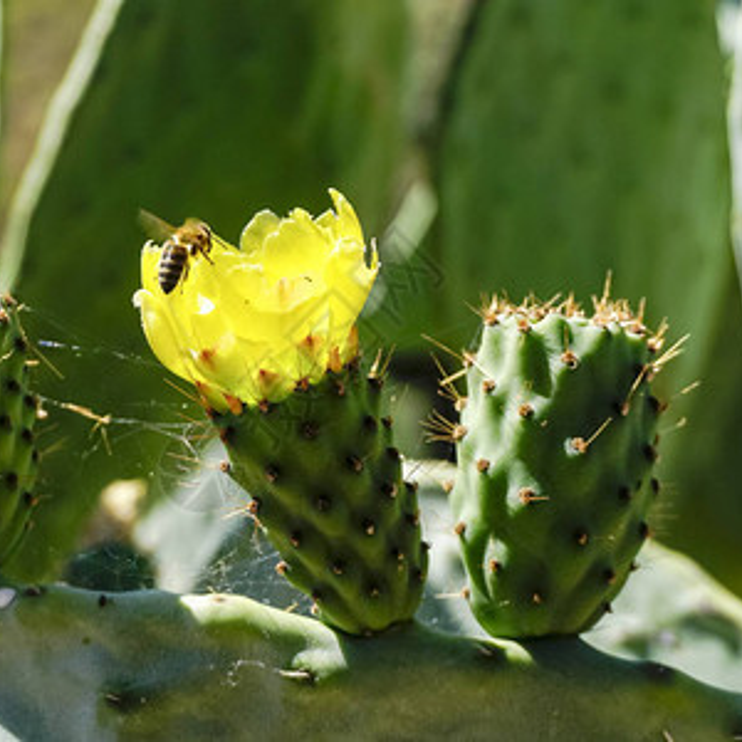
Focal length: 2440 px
> I'm curious how long the cactus fruit at (298, 404) is. Use inches. No need to be exact.
~3 inches
> Would the cactus fruit at (298, 404) make it through a 2 inches-wide passage? Answer yes or no.
Yes
